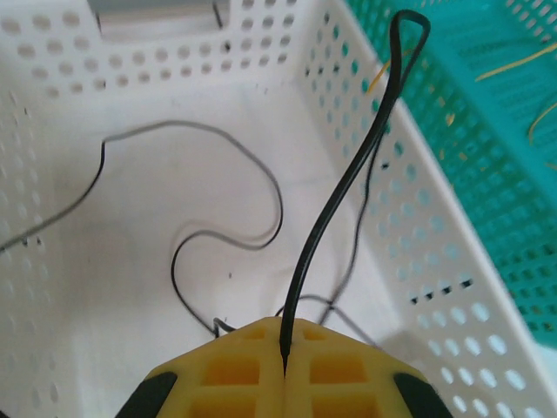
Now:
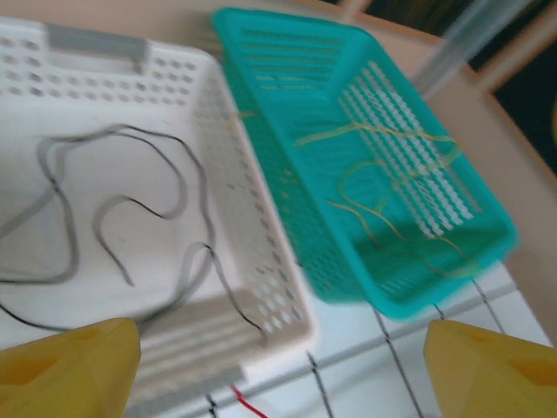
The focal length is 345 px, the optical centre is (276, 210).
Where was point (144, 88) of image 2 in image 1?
[232, 47]
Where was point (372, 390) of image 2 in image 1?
out of view
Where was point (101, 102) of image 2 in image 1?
[179, 80]
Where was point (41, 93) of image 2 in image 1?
[104, 84]
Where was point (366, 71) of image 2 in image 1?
out of view
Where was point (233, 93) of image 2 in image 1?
[363, 27]
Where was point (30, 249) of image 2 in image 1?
[119, 304]
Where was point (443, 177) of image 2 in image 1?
out of view
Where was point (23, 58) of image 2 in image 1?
[70, 41]
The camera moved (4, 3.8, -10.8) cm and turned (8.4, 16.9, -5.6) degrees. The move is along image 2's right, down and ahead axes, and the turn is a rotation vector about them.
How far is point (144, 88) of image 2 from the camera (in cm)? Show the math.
Same point in image 1: (232, 47)
Lens distortion: small
Without the rotation = (232, 47) rotated by (-8.4, -16.9, 5.6) degrees = (142, 87)
Disparity in x = 142 - 144 = -2 px, too small to triangulate
Depth by eye ≈ 34.3 cm
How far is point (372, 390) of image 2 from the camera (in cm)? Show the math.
Same point in image 1: out of view, so can't triangulate
Depth by eye ≈ 33.0 cm
